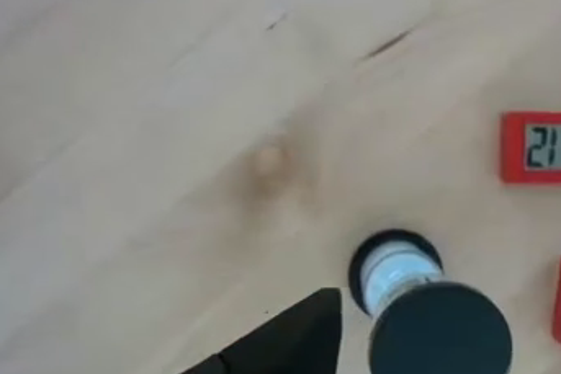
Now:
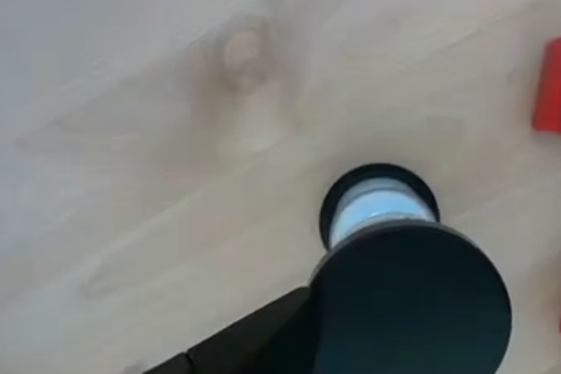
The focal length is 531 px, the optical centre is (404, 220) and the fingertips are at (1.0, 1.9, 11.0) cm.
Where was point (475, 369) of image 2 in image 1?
out of view
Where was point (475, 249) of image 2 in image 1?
[478, 294]
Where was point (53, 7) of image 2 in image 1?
[122, 153]
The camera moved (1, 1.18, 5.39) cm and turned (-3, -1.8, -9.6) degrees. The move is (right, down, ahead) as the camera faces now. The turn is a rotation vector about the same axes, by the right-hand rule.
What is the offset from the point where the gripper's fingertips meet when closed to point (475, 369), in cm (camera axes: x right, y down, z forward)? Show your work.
In image 1: out of view, so can't triangulate
Estimated depth ~ 11.5 cm
Right of the camera = (x - centre x) * depth / focal length = (475 - 404) * 11.5 / 531 = 1.5 cm
Down from the camera = (y - centre y) * depth / focal length = (369 - 220) * 11.5 / 531 = 3.2 cm
From the fingertips = (right, down, depth) - fingertips = (1.5, 3.2, 11.5) - (1.0, 1.9, 11.0) = (0.5, 1.3, 0.5) cm
Between the fingers? maybe
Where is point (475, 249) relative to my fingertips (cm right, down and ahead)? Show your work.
In image 1: (478, 294)
Lens distortion: small
Without the rotation = (478, 294) rotated by (3, 1.8, 9.6) degrees = (483, 279)
Disparity in y = 279 - 249 = 30 px
Pixels from centre = 279 - 220 = 59 px
Depth = (focal length * move down - pixels from centre * move ahead) / disparity = (531 * 1.18 - 59 * 5.39) / 30 = (626.58 - 318.01) / 30 = 308.57 / 30 = 10.3 cm
Right of the camera = (x - centre x) * depth / focal length = (475 - 404) * 10.3 / 531 = 1.4 cm
Down from the camera = (y - centre y) * depth / focal length = (249 - 220) * 10.3 / 531 = 0.6 cm
From the fingertips = (right, down, depth) - fingertips = (1.4, 0.6, 10.3) - (1.0, 1.9, 11.0) = (0.4, -1.3, -0.7) cm
Between the fingers? maybe
